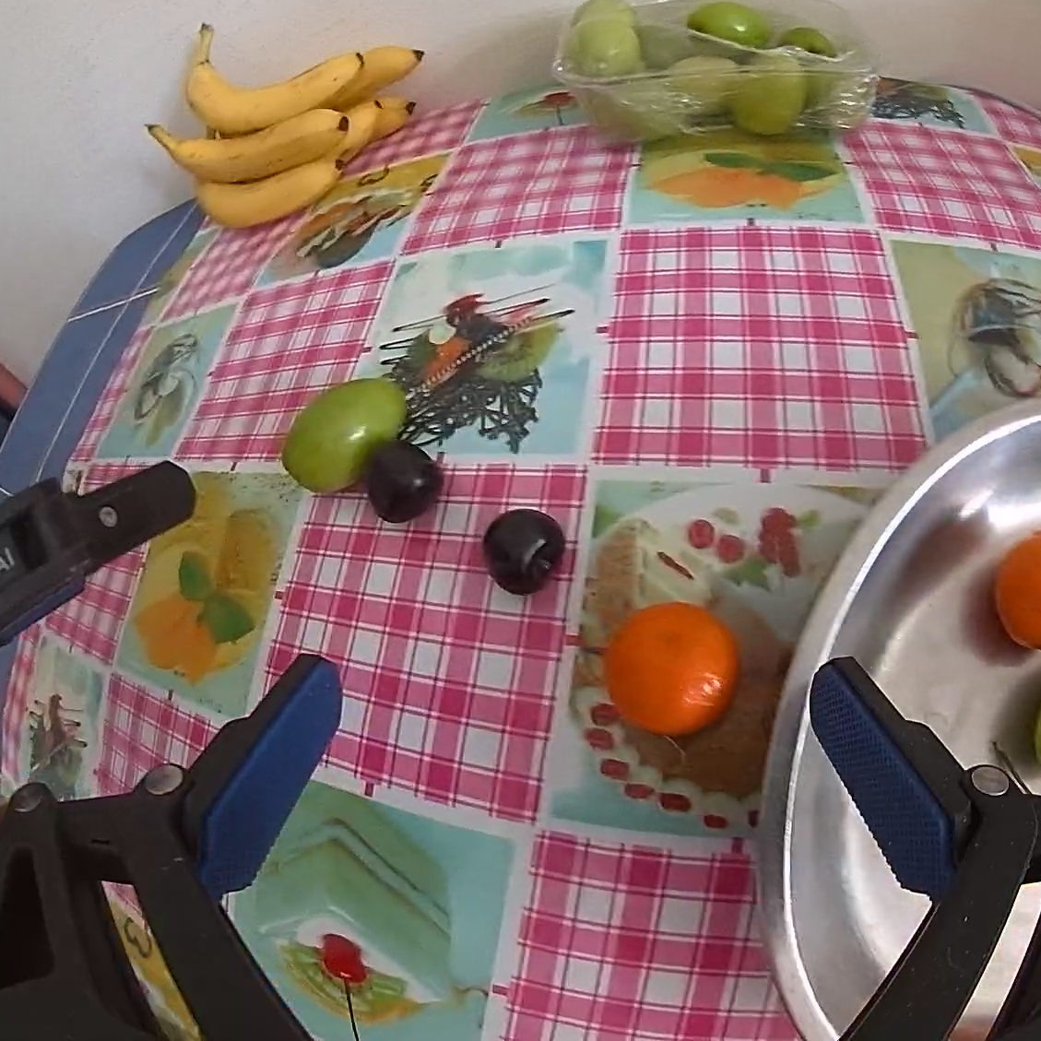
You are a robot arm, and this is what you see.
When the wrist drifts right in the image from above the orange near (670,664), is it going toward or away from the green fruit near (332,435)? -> away from
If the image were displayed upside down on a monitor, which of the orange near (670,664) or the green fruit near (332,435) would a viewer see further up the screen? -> the orange
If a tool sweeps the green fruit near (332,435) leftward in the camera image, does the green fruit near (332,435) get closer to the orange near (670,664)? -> no
